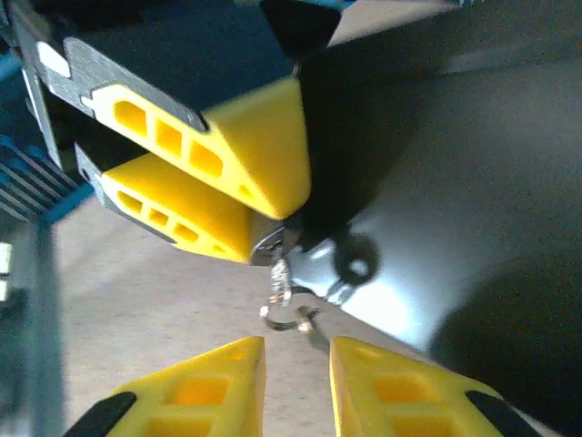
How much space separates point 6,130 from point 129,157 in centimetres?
63.7

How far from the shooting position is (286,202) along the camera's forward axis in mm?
106

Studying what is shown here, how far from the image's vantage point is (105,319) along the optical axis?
1.324 feet

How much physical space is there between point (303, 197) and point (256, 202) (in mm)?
15

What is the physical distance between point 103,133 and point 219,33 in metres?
0.060

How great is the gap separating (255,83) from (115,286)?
0.410m

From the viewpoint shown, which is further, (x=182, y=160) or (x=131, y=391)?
(x=182, y=160)

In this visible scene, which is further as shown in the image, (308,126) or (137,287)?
(137,287)

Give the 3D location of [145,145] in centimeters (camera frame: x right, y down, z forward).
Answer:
(-4.3, -2.3, 10.4)

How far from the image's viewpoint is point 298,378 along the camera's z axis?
0.269 meters

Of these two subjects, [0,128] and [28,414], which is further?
[0,128]

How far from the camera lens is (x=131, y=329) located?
14.81 inches

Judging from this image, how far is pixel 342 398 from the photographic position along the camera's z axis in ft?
0.237

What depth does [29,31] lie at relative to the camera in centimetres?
9.3

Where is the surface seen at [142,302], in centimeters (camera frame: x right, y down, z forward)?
(-16.7, 9.0, 39.5)

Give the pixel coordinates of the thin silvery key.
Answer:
(314, 334)

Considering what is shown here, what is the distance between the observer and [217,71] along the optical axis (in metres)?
0.095

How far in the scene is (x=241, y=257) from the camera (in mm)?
132
